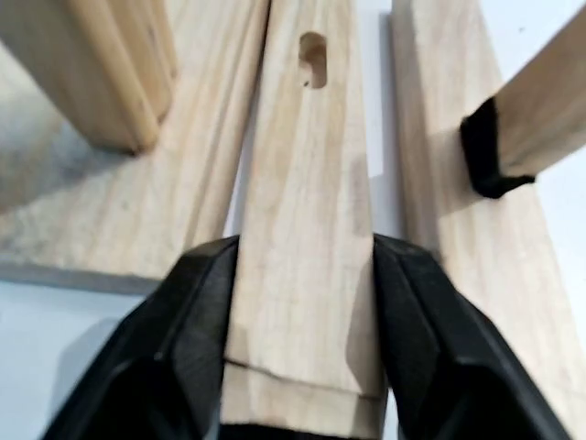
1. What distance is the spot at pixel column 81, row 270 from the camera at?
0.082 meters.
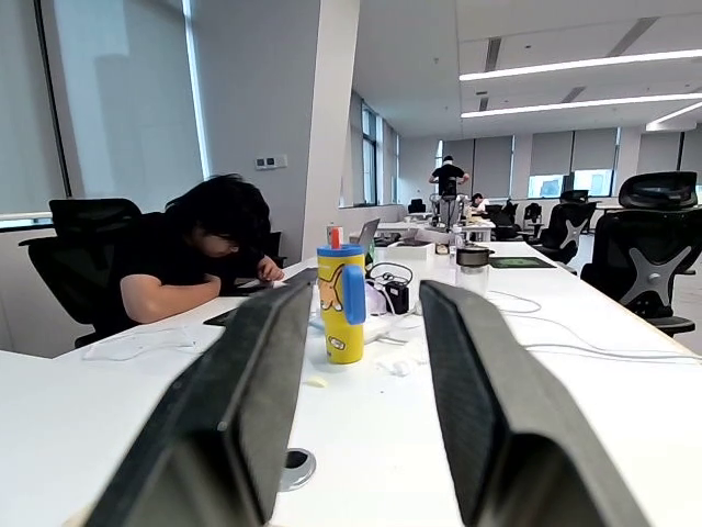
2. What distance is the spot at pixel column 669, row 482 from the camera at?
0.315 meters.
